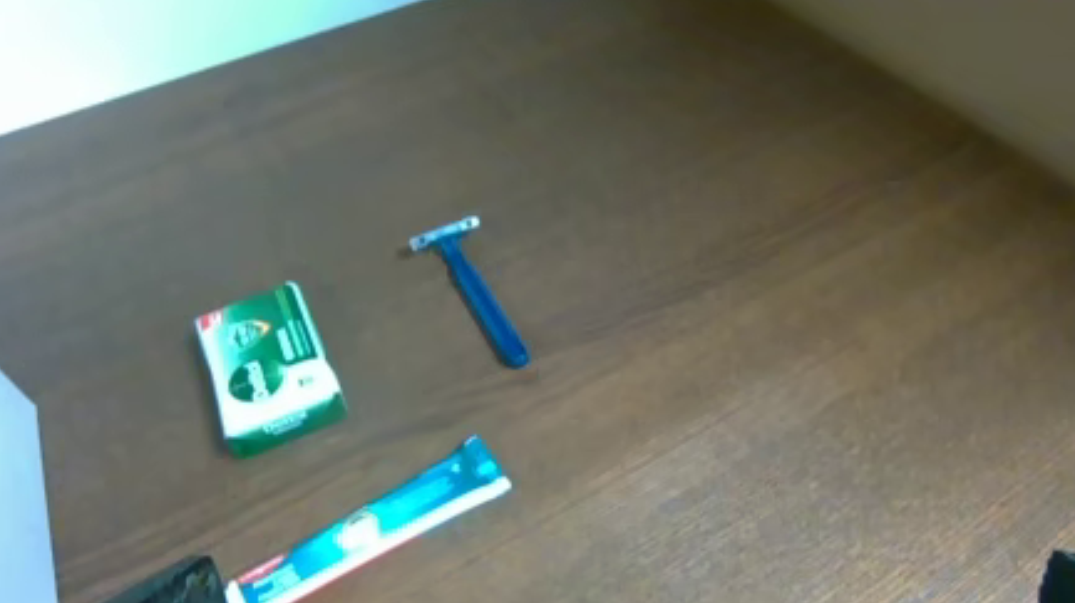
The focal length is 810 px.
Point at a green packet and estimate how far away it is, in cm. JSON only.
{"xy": [276, 385], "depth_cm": 40.2}
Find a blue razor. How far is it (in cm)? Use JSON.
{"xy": [440, 236], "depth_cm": 49.9}
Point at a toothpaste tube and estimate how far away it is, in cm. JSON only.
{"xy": [463, 482], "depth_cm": 38.4}
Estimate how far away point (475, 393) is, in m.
0.430
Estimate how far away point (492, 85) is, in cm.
62.6
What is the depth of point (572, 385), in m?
0.433
